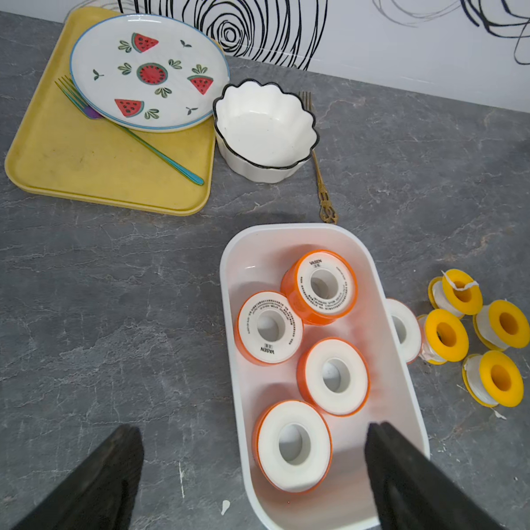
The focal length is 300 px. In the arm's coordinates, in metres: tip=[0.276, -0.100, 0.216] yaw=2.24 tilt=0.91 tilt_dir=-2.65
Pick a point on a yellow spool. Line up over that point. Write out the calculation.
Yellow spool: at (498, 389)
Going straight down, the gripper lands at: (203, 418)
Gap right in the picture ~ 0.344 m
Gap up in the picture ~ 0.027 m
Picture right, in the arm's axes = (cos(yaw), sin(yaw)) = (cos(2.24), sin(2.24)) = (-0.620, 0.784)
Picture up, in the arm's axes = (-sin(yaw), cos(yaw)) = (-0.784, -0.620)
Move = gap right * picture right + gap up * picture up = 0.344 * (-0.620, 0.784) + 0.027 * (-0.784, -0.620) = (-0.234, 0.253) m
Target = tip + move = (0.276, -0.100) + (-0.234, 0.253) = (0.042, 0.153) m
Distance to move = sqrt((-0.234)**2 + 0.253**2) = 0.345 m
Lined up to begin with (within 0.02 m)? 0.345 >= 0.02, so no
